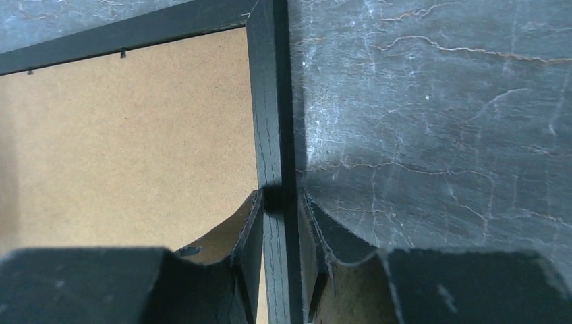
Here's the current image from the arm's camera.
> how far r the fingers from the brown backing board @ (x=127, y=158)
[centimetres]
13
